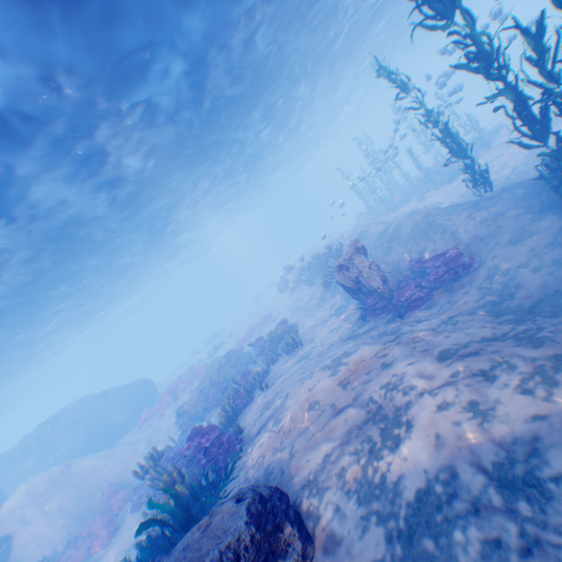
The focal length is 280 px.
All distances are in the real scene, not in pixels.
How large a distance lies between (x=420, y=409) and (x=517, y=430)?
128cm

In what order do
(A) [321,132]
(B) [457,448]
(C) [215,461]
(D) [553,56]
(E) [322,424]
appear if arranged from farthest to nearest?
(A) [321,132] > (C) [215,461] > (D) [553,56] > (E) [322,424] > (B) [457,448]

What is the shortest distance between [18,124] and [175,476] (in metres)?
11.3

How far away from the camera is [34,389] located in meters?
46.0

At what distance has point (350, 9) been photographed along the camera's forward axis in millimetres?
16984

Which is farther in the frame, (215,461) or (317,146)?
(317,146)

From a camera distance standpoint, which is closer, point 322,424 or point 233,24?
point 322,424

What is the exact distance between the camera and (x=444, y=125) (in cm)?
977

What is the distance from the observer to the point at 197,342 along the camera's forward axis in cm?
6047

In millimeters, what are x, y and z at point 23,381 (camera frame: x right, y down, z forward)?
(-32933, 12848, 35906)

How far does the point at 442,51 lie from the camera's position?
587 inches

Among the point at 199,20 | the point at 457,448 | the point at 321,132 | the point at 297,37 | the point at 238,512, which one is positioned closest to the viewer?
the point at 457,448

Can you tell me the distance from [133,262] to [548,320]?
29.9 m

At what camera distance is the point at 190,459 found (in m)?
8.86

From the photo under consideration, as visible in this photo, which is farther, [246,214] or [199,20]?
[246,214]

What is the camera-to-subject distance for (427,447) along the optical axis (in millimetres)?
3750

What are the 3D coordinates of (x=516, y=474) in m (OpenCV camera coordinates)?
(2.42, 1.99, 2.88)

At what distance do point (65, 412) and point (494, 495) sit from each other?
33.6m

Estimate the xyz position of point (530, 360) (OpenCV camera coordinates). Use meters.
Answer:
(3.61, 1.15, 4.06)

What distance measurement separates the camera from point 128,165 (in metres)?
14.1

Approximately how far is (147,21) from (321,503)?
13.1 metres

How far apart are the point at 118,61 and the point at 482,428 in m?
13.1

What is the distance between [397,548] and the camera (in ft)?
10.2
